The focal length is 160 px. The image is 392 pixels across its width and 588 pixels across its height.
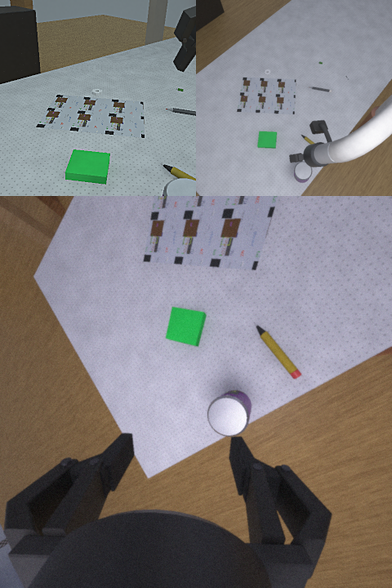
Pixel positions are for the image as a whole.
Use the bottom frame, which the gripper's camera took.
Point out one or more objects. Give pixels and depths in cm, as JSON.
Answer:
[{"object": "box", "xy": [186, 326], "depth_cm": 38.4}, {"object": "marker", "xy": [279, 353], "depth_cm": 32.3}, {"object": "can", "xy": [229, 413], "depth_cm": 27.8}]

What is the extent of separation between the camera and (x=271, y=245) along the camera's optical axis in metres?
0.323

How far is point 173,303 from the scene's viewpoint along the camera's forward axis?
0.412 m

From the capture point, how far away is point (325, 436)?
0.879 meters

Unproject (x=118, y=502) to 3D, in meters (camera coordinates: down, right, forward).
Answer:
(1.049, -0.731, 1.524)

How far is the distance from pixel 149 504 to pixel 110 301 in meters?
1.540

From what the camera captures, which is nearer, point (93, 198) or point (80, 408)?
point (93, 198)

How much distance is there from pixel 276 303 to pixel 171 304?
0.811 ft

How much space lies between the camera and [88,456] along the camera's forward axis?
1.611 meters

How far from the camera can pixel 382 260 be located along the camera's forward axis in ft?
0.885

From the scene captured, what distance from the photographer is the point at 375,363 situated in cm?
77.6

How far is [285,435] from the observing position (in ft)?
3.114

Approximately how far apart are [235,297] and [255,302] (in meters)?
0.046

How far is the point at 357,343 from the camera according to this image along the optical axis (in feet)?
0.957

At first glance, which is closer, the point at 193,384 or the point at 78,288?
the point at 193,384

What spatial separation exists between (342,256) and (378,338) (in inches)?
6.24

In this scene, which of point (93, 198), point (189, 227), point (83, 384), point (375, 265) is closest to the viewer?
point (375, 265)

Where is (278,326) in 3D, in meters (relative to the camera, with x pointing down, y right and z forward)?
(-0.137, 0.170, 0.334)
